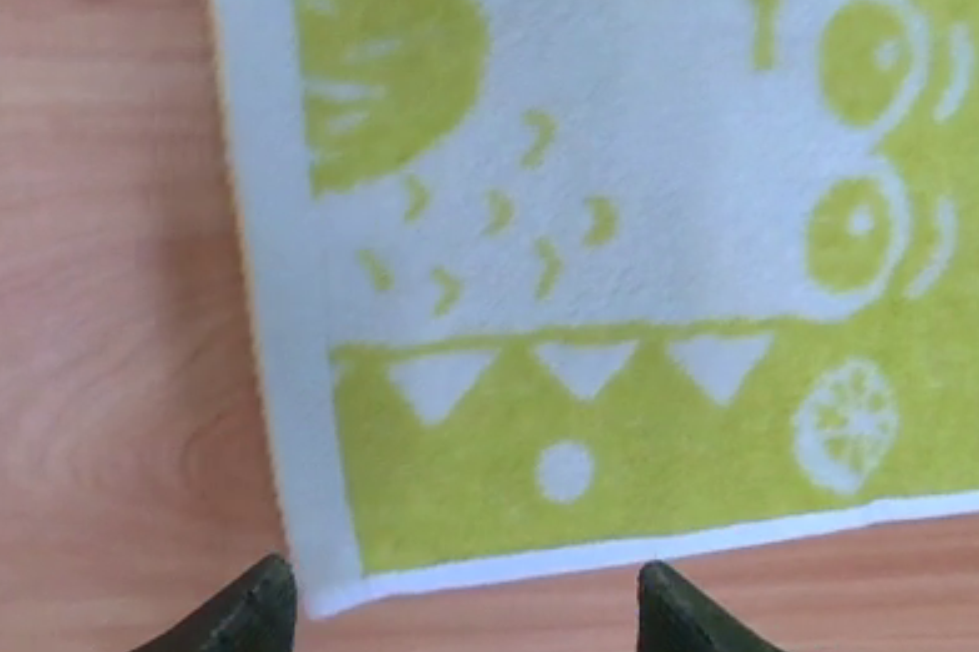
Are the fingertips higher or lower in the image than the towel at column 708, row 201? Lower
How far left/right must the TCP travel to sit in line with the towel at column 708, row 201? Right 0.05 meters
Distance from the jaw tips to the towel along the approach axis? ~0.10 meters
